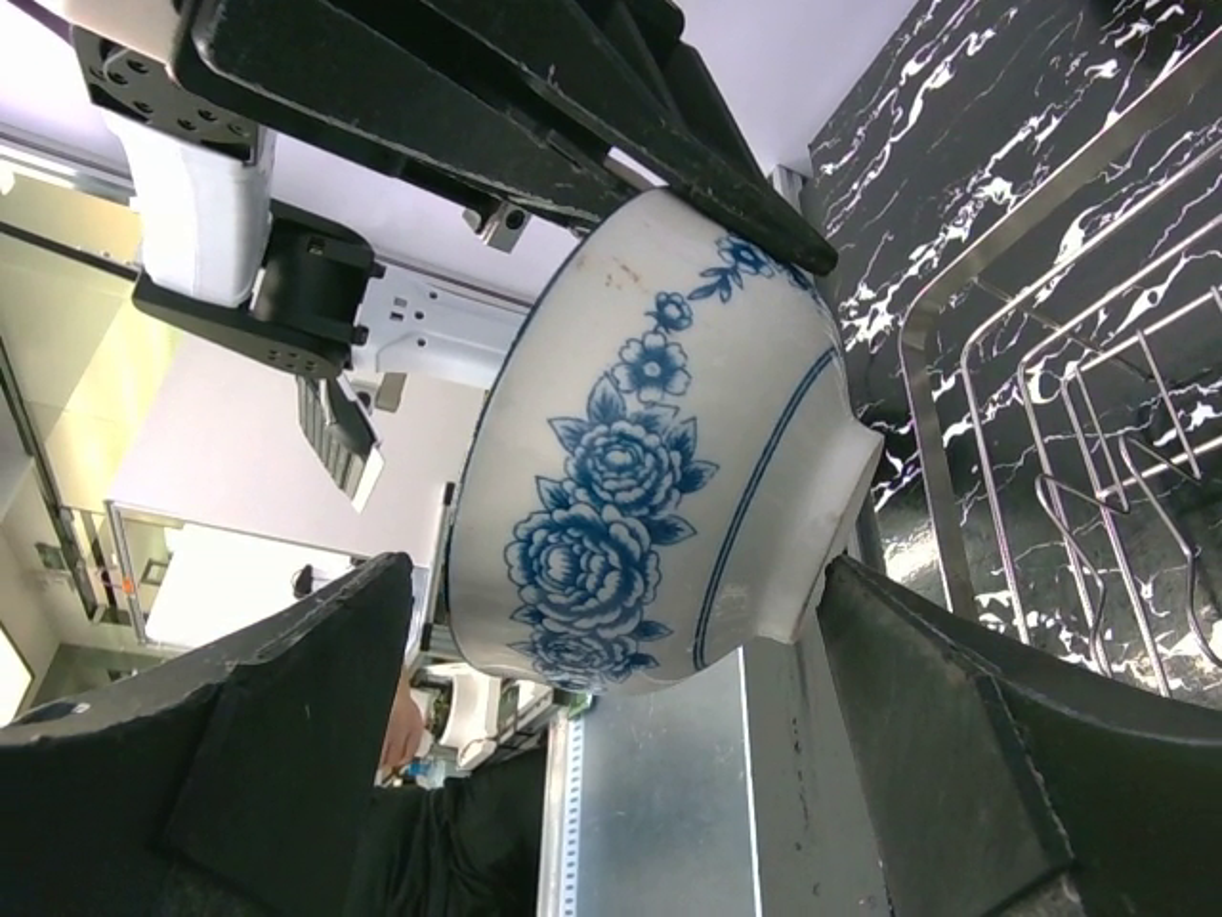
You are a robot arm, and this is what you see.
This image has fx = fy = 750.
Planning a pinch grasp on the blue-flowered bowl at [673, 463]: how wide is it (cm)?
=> About 6.6 centimeters across.
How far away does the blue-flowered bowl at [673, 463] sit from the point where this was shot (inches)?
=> That's 4.8 inches.
